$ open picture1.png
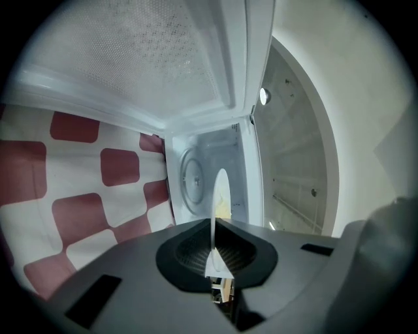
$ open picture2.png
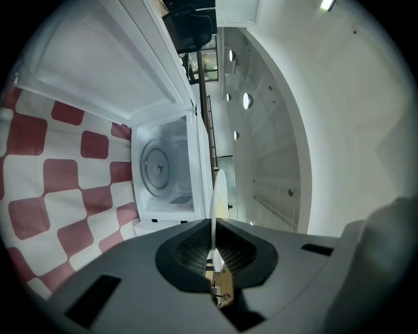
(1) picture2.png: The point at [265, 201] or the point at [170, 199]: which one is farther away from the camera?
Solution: The point at [265, 201].
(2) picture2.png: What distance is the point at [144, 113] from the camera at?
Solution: About 22.5 centimetres.
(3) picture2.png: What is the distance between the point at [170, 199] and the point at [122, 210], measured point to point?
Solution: About 18.9 centimetres.
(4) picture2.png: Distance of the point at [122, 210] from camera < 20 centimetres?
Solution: No.
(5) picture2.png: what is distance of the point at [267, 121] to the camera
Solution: About 359.5 centimetres.
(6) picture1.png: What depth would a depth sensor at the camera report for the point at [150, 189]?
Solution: About 21.9 centimetres.
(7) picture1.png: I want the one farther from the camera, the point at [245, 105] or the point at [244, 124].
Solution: The point at [244, 124].
